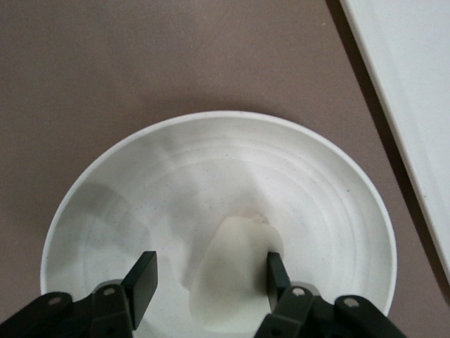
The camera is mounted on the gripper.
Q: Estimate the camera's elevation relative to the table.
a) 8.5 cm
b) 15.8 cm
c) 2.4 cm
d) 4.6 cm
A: b
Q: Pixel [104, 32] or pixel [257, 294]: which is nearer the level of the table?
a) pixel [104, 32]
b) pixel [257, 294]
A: a
